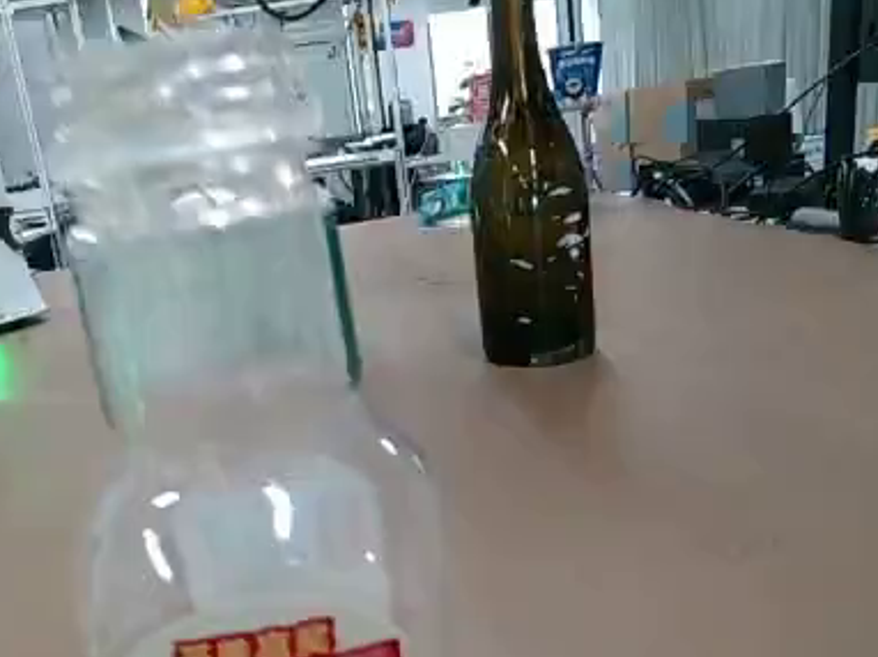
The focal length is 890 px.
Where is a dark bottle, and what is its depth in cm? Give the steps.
Pixel: (532, 198)
Endpoints: (479, 152), (573, 146)
Span in the image = sqrt((573 - 479)**2 + (152 - 146)**2) = 94 px
Physical span ~ 6.6 cm
Depth = focal length * physical span / span in the image = 890 * 6.6 / 94 = 62.5 cm
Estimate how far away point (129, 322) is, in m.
0.119
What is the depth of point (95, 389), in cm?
78.6
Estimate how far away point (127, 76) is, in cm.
12.2
